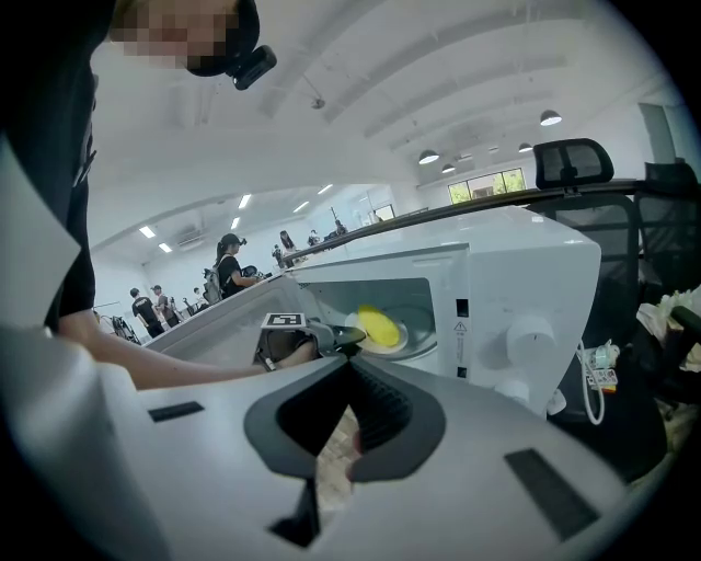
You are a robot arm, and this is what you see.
[request] Which one is farther, camera-wise: point 480,296 or the corn @ 377,324?
[reply] corn @ 377,324
[request] Taking depth into account, what's the distance between point 321,142 and the corn @ 377,324 in millimeters? A rough figure will do.
[reply] 3979
[request] Which has the larger distance to the camera, point 319,331 or point 351,224?
[reply] point 351,224
[request] Depth check: is point 225,315 in front of point 321,142 from the camera's point of view? Write 1 for yes and 0 for no.
[reply] 1
[request] which one is more distant point 279,339 or point 317,152
[reply] point 317,152
[request] Point 319,331 to point 317,152, how far in millimeters? A rough figure will do.
[reply] 3769
[request] Straight-line distance, point 225,315 to point 480,296 in millimeters? A rough figure will do.
[reply] 361
